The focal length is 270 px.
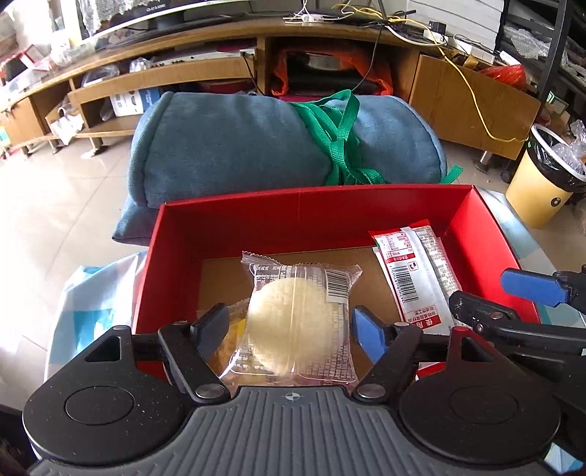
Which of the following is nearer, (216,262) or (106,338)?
(106,338)

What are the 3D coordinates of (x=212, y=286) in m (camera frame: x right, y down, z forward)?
(-0.072, 0.035, 0.236)

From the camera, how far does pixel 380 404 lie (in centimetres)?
5.6

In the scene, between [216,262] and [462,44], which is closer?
[216,262]

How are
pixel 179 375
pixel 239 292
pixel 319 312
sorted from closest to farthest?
pixel 179 375 < pixel 319 312 < pixel 239 292

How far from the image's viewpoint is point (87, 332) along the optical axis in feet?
0.675

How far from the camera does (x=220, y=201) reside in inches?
8.15

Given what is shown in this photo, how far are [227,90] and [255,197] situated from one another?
30.57 inches

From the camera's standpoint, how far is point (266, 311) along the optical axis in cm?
14.7

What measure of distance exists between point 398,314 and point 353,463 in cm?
19.4

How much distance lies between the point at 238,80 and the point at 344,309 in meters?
0.844

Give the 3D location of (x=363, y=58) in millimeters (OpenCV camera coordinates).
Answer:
(194, -518, 603)

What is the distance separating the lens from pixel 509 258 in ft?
0.562

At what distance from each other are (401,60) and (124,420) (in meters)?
0.890

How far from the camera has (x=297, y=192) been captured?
209 millimetres

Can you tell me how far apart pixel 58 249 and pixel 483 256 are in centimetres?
94.1

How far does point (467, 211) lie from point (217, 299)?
0.806 ft

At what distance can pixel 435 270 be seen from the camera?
0.204 m

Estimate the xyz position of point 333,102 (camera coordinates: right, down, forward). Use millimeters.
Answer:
(59, -207, 351)

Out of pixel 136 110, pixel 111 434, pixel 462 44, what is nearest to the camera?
pixel 111 434

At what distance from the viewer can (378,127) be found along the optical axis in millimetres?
294

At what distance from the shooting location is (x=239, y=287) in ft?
0.773

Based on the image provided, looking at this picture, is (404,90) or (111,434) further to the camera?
(404,90)
